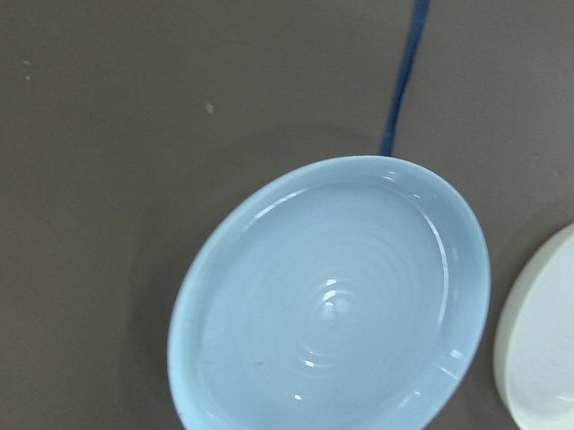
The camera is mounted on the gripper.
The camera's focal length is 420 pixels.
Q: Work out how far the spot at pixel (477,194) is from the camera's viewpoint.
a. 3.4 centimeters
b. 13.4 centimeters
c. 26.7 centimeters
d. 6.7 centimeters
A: c
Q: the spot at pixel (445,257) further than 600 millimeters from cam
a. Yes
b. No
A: b
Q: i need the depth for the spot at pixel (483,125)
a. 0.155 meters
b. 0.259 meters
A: b
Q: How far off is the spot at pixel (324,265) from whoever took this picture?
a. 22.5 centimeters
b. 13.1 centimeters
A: a
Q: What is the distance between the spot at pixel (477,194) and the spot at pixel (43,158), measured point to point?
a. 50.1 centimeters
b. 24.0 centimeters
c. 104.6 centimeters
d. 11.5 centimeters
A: b
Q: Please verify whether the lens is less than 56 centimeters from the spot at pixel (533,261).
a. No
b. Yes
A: b
